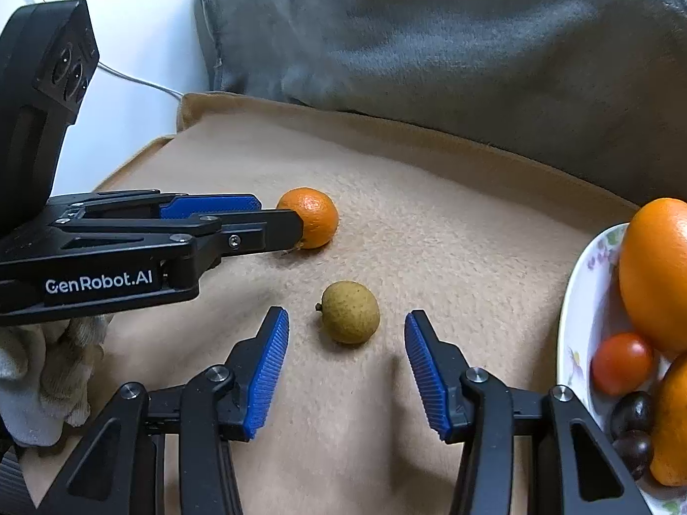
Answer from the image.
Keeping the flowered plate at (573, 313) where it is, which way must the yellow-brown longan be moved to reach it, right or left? right
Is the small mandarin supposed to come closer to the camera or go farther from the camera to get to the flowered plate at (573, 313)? closer
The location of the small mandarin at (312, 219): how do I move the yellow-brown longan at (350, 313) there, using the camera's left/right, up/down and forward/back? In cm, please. left 2 centimetres; up 4 centimetres; forward 4 centimetres
